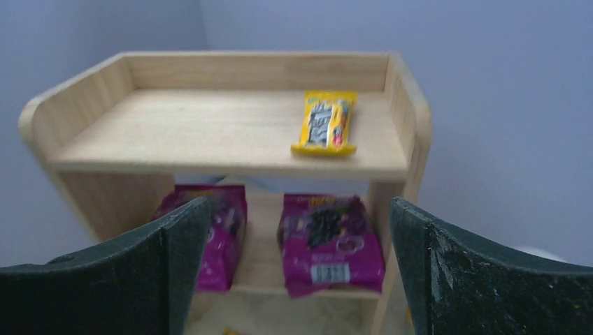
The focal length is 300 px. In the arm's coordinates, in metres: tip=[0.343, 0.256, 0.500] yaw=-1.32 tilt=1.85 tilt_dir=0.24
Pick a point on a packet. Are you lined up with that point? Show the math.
Packet: pixel (328, 105)
Where the gripper would land if lowered straight down: (303, 291)
Gap right in the image ≈ 0.031 m
Gap up in the image ≈ 0.218 m
Image right, in the arm's axes = (cos(yaw), sin(yaw)) = (cos(-1.32), sin(-1.32)) = (0.248, -0.969)
Image up, in the arm's axes = (-sin(yaw), cos(yaw)) = (0.969, 0.248)
Move = gap right × image right + gap up × image up = 0.031 × (0.248, -0.969) + 0.218 × (0.969, 0.248) = (0.219, 0.024) m
New position = tip + move = (0.343, 0.256) + (0.219, 0.024) = (0.562, 0.280) m
Distance to move = √(0.219² + 0.024²) = 0.220 m
Lined up (within 0.02 m)? 0.220 ≥ 0.02, so no
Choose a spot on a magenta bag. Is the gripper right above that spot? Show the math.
Magenta bag: pixel (330, 247)
Where the gripper would land if lowered straight down: (303, 291)
Gap right in the image ≈ 0.032 m
Gap up in the image ≈ 0.156 m
Image right, in the arm's axes = (cos(yaw), sin(yaw)) = (cos(-1.32), sin(-1.32)) = (0.248, -0.969)
Image up, in the arm's axes = (-sin(yaw), cos(yaw)) = (0.969, 0.248)
Move = gap right × image right + gap up × image up = 0.032 × (0.248, -0.969) + 0.156 × (0.969, 0.248) = (0.159, 0.008) m
New position = tip + move = (0.343, 0.256) + (0.159, 0.008) = (0.502, 0.264) m
Distance to move = √(0.159² + 0.008²) = 0.159 m
Lined up (within 0.02 m)? 0.159 ≥ 0.02, so no
